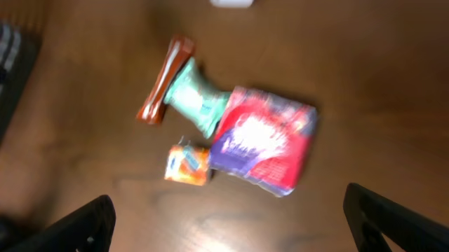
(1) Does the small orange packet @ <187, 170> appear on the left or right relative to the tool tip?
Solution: left
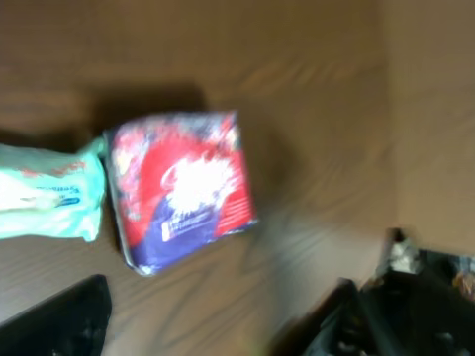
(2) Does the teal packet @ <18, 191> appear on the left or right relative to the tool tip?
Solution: left
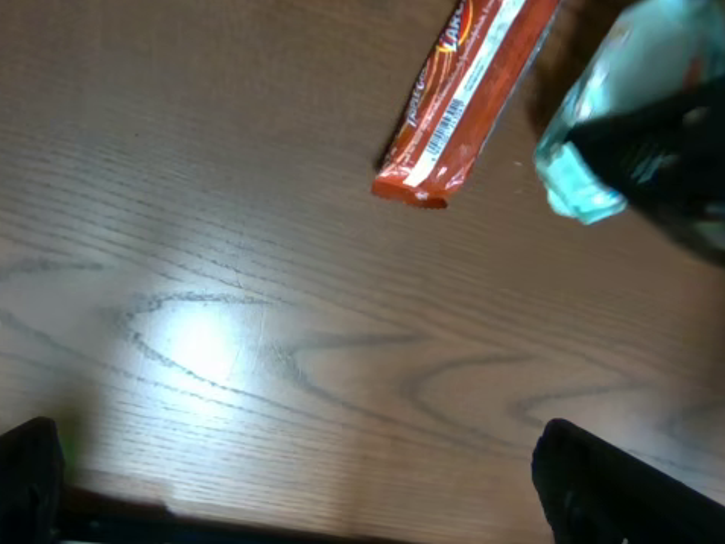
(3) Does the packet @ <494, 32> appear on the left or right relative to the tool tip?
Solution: right
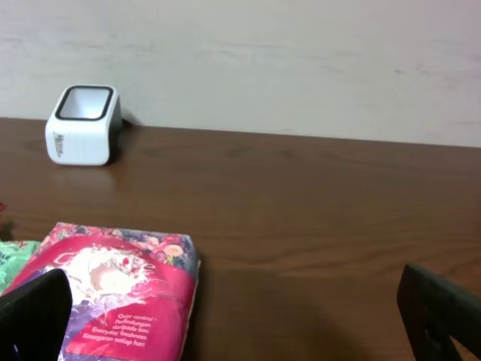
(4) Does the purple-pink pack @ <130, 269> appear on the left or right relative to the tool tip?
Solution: left
